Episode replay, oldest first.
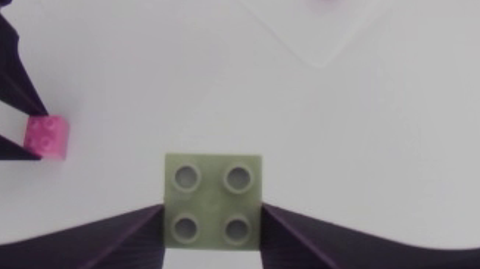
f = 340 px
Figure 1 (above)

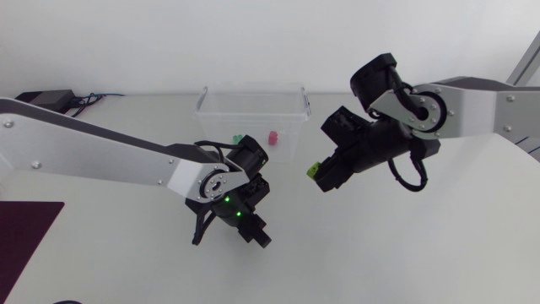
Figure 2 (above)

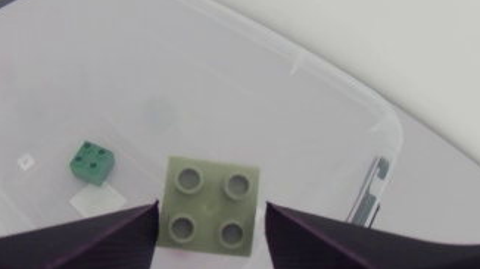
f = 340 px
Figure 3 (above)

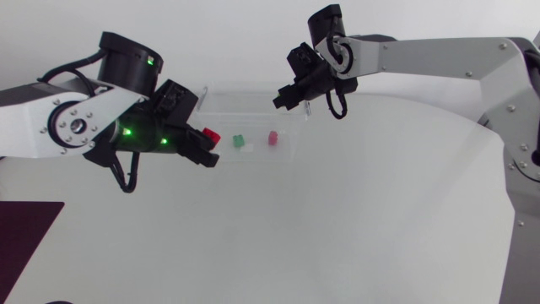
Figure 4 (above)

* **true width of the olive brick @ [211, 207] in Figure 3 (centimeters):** 3.5
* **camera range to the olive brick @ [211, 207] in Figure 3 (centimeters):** 12.7
